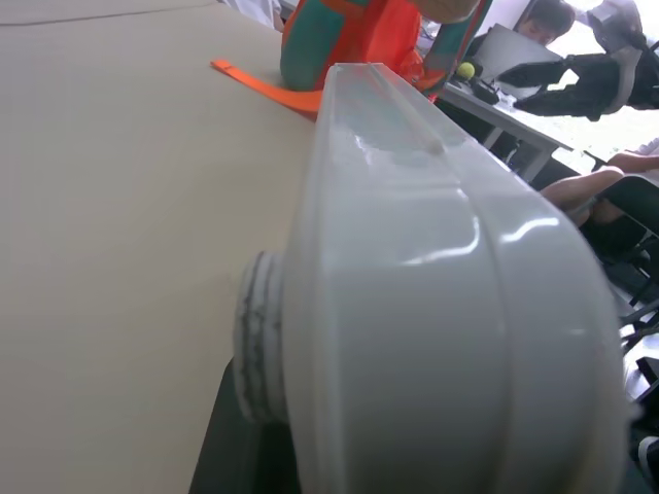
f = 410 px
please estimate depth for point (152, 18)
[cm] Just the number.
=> 41.6
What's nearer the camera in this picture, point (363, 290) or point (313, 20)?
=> point (363, 290)
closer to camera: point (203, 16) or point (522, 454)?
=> point (522, 454)
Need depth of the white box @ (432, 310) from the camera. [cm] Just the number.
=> 5.1
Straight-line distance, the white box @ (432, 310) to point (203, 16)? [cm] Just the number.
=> 54.6
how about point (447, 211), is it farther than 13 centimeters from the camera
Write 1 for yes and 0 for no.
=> 0
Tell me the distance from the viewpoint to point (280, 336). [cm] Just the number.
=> 5.6
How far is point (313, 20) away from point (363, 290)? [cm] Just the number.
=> 41.4
